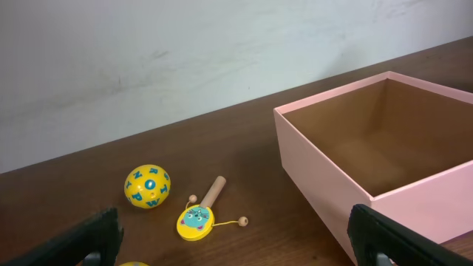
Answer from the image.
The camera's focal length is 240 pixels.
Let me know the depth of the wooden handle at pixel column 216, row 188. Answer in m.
Roughly 0.349 metres from the viewpoint.
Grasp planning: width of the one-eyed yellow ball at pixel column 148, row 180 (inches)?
It measures about 2.4 inches.
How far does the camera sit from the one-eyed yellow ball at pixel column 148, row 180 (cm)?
I'd estimate 33.1 centimetres.
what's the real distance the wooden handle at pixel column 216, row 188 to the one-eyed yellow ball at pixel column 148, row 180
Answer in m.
It comes to 0.094 metres.
